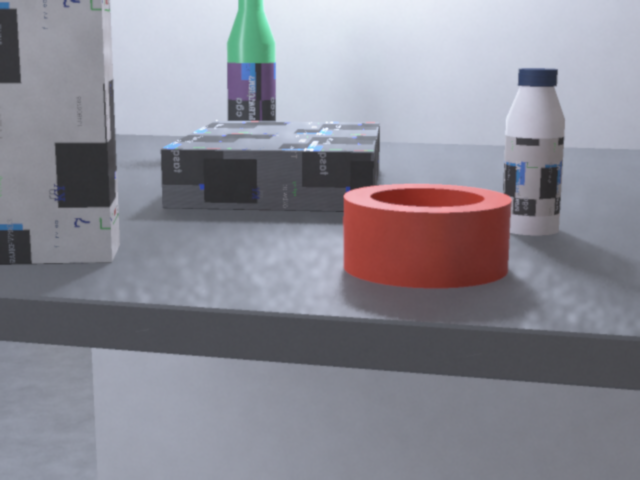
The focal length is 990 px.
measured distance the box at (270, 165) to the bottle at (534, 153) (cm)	23
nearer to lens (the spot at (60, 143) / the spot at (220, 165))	spot at (60, 143)
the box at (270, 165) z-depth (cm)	86
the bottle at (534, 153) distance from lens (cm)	75
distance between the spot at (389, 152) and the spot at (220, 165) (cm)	45
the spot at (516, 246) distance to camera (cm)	73
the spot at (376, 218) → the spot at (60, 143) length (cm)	22
